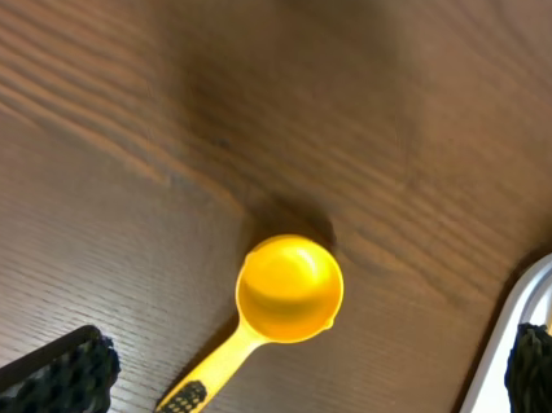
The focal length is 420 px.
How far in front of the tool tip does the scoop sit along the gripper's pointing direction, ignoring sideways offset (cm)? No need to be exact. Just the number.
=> 16
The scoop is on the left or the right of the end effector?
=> left
